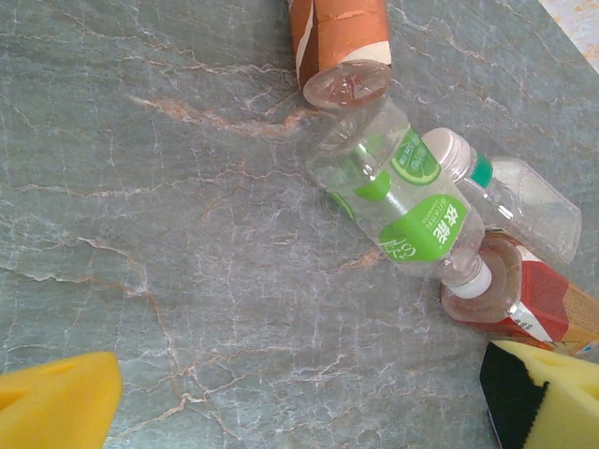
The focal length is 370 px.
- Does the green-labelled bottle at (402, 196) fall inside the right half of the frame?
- yes
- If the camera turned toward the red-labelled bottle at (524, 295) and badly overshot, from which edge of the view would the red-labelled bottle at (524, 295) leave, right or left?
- left
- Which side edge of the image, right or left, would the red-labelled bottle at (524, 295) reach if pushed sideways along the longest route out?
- left
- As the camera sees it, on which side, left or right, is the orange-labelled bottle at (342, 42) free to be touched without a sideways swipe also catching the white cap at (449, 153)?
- left
